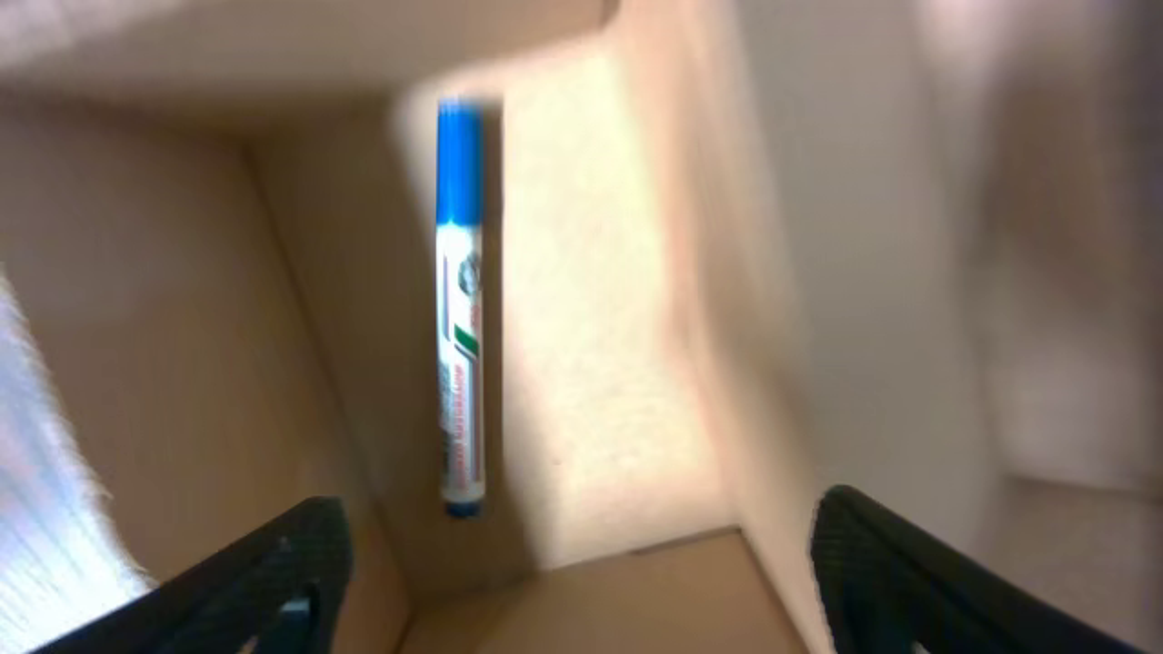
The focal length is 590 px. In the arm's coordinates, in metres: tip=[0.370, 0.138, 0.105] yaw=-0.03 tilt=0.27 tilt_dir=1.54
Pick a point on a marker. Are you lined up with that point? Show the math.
Marker: pixel (458, 126)
Where the gripper would land: (577, 367)
Gap right in the picture ≈ -0.040 m
Gap up in the picture ≈ 0.083 m
Picture right, in the arm's axes = (cos(yaw), sin(yaw)) = (cos(-0.03), sin(-0.03)) = (1.000, -0.030)
Picture up, in the arm's axes = (-sin(yaw), cos(yaw)) = (0.030, 1.000)
Move = gap right * picture right + gap up * picture up = -0.040 * (1.000, -0.030) + 0.083 * (0.030, 1.000) = (-0.038, 0.084) m
Target = tip + move = (0.370, 0.138) + (-0.038, 0.084) = (0.332, 0.222) m
Distance to move = sqrt((-0.038)^2 + 0.084^2) = 0.092 m
Lined up (within 0.02 m)? 0.092 >= 0.02, so no
